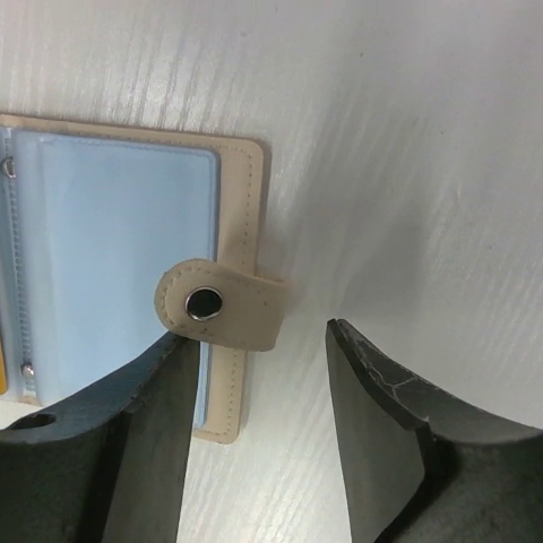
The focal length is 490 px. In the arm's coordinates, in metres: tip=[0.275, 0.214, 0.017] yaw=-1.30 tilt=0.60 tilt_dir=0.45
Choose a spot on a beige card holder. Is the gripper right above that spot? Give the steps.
Beige card holder: at (240, 328)
Spot straight below the gripper: (261, 328)
Gap right in the image ≈ -0.004 m
Gap up in the image ≈ 0.006 m
Image right, in the arm's axes = (cos(yaw), sin(yaw)) = (cos(-1.30), sin(-1.30)) = (0.267, -0.964)
Image up, in the arm's axes = (-sin(yaw), cos(yaw)) = (0.964, 0.267)
Move = gap right × image right + gap up × image up = -0.004 × (0.267, -0.964) + 0.006 × (0.964, 0.267) = (0.005, 0.005) m
Goal = tip + move = (0.275, 0.214) + (0.005, 0.005) = (0.280, 0.219) m
Distance to move = √(0.005² + 0.005²) = 0.007 m
Lined up (within 0.02 m)? 0.007 < 0.02, so yes
